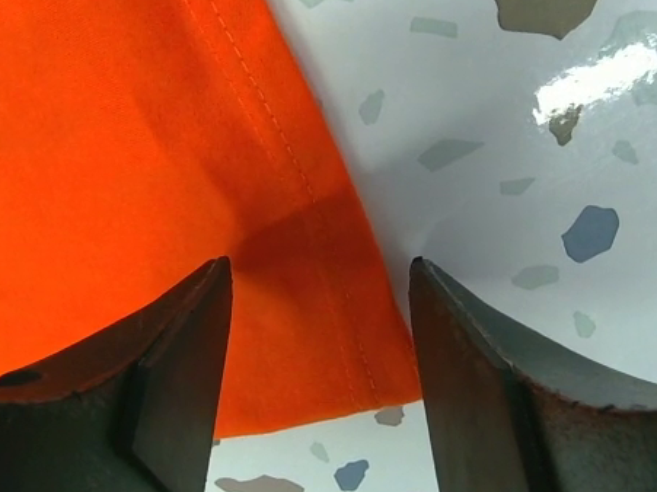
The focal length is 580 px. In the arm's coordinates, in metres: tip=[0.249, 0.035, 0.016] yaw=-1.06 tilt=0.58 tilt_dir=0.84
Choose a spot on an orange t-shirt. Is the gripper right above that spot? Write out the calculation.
Orange t-shirt: at (85, 117)
Where the gripper would land: (325, 262)
Error right in the image ≈ -0.066 m
Error up in the image ≈ 0.038 m
Image right, in the arm's axes = (cos(yaw), sin(yaw)) = (cos(-1.06), sin(-1.06)) = (0.489, -0.872)
Image up, in the arm's axes = (-sin(yaw), cos(yaw)) = (0.872, 0.489)
Move = error right × image right + error up × image up = -0.066 × (0.489, -0.872) + 0.038 × (0.872, 0.489) = (0.001, 0.076) m
Goal = tip + move = (0.249, 0.035) + (0.001, 0.076) = (0.250, 0.111) m
Length of the move = √(0.001² + 0.076²) = 0.076 m
Lined up (within 0.02 m)? 0.076 ≥ 0.02, so no
